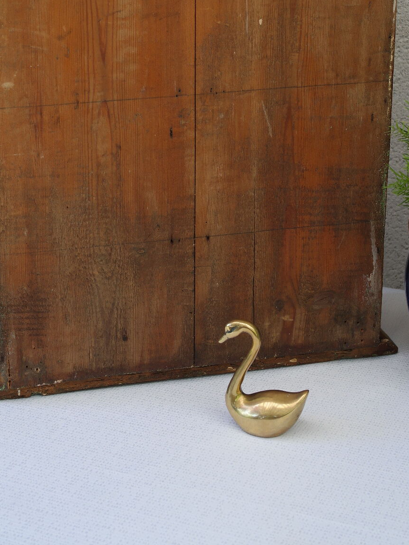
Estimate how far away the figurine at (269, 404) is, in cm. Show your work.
Edge pixels: (219, 340), (291, 426)
True span ≈ 10.8 cm
Apparent span = sqrt((291 - 219)^2 + (426 - 340)^2) = 112 px
Focal length ≈ 1320 px
Depth = focal length * true span / apparent span = 1320 * 10.8 / 112 = 127.3 cm
